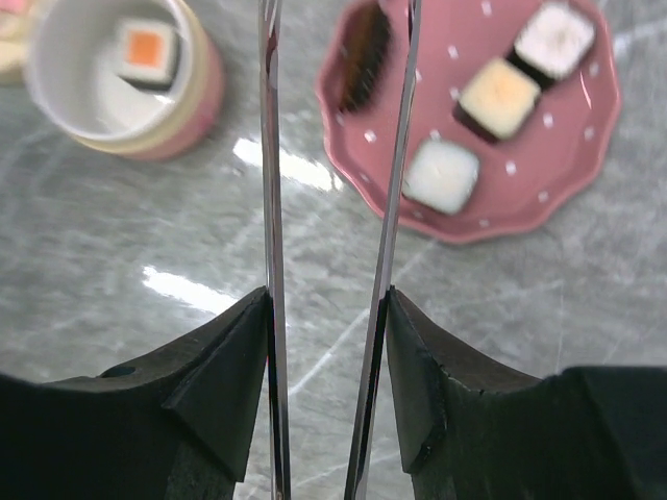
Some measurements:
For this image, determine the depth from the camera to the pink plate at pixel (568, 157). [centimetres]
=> 27.5
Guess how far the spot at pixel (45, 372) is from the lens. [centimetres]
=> 31.7
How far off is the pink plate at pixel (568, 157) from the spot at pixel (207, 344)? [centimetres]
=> 27.2
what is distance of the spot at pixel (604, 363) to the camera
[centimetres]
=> 28.2
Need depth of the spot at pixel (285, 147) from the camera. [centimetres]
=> 30.2
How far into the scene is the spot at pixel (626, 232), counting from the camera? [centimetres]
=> 28.2
